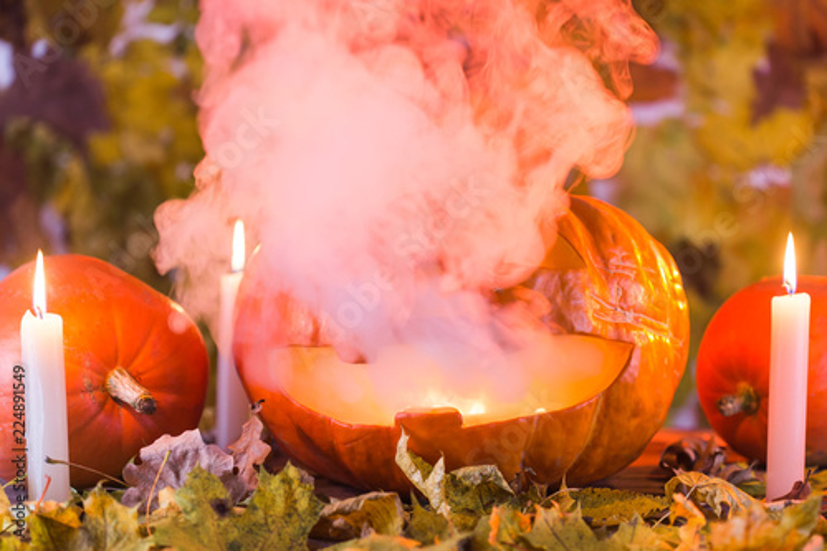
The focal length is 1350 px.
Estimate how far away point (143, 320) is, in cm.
82.7
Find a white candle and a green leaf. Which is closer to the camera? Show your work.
White candle: pixel (788, 383), depth ≈ 75.5 cm
Green leaf: pixel (248, 528), depth ≈ 65.1 cm
Depths: 65.1 < 75.5
Closer: green leaf
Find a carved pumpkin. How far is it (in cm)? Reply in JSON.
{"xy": [563, 409], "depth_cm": 74.9}
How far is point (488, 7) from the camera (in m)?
0.841
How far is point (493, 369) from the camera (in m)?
0.782
